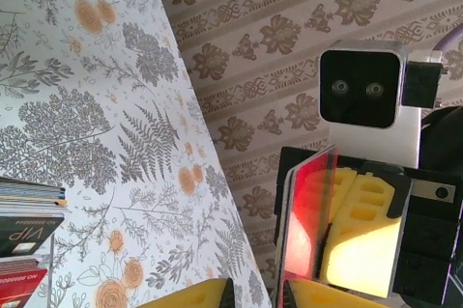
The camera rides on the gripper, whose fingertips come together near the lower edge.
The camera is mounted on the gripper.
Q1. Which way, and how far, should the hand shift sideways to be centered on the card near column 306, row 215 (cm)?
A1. right 1.4 cm

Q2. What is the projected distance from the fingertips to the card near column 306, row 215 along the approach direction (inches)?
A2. 0.9 in

